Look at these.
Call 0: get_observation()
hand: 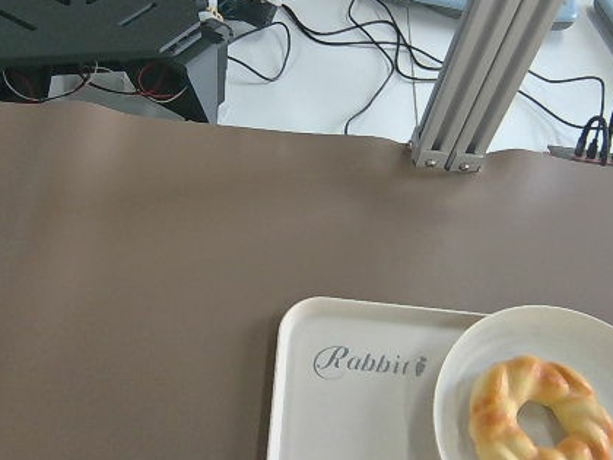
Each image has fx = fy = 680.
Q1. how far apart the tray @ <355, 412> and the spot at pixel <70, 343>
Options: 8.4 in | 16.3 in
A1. 8.4 in

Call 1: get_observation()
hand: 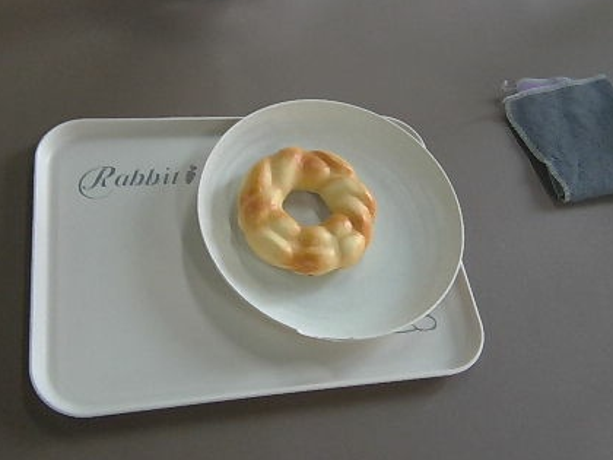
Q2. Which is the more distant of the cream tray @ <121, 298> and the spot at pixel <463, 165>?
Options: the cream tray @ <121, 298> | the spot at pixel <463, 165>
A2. the spot at pixel <463, 165>

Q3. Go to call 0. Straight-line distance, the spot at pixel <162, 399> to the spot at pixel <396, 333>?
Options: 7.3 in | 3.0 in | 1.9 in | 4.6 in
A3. 7.3 in

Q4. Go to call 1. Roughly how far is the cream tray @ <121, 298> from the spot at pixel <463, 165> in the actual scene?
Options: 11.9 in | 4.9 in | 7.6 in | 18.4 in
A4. 11.9 in

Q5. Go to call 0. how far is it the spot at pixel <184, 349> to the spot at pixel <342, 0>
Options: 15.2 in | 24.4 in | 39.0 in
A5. 24.4 in

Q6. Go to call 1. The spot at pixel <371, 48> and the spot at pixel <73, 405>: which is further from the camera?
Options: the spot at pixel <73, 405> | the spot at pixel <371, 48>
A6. the spot at pixel <371, 48>

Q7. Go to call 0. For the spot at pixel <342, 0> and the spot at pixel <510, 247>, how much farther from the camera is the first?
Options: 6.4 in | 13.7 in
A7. 13.7 in

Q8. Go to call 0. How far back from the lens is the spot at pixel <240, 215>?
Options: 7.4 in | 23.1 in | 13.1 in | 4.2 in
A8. 23.1 in

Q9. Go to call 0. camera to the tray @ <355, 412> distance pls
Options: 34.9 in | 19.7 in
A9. 19.7 in

